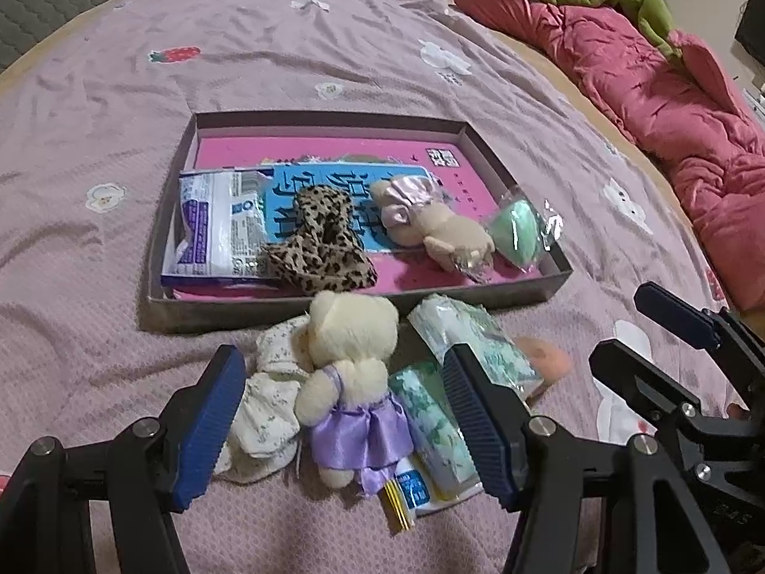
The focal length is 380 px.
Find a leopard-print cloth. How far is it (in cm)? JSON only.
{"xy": [321, 256], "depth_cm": 24.4}
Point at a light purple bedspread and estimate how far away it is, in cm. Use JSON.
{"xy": [47, 315], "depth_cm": 18.8}
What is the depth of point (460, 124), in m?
0.407
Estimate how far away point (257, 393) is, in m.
0.173
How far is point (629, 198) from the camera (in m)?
0.435
